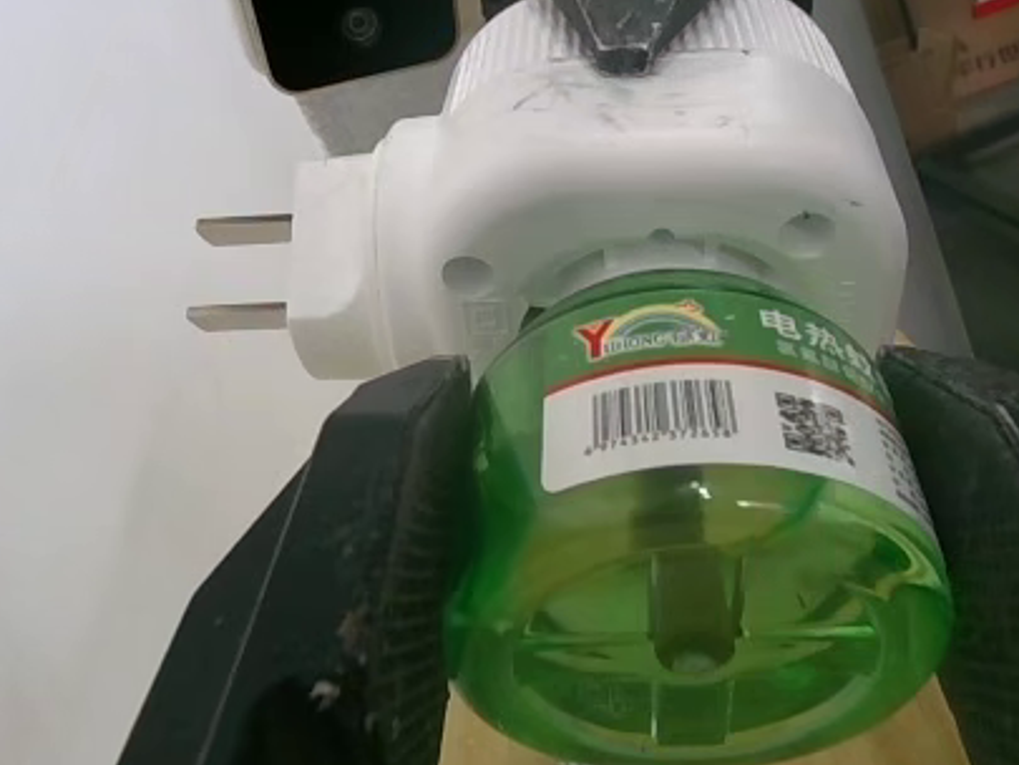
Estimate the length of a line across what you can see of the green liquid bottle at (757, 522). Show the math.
True span ≈ 3.4 cm
Edges: (479, 522), (927, 522)
Apparent span = 927 - 479 = 448 px
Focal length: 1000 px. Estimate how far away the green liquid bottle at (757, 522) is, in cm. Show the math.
Distance from the camera = focal length × true span / apparent span = 1000 × 3.4 / 448 = 7.6 cm
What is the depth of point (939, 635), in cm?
7.7
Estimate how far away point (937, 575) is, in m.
0.074
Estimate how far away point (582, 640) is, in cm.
7.8
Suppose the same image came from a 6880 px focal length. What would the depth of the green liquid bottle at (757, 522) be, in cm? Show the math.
Distance from the camera = focal length × true span / apparent span = 6880 × 3.4 / 448 = 52.2 cm
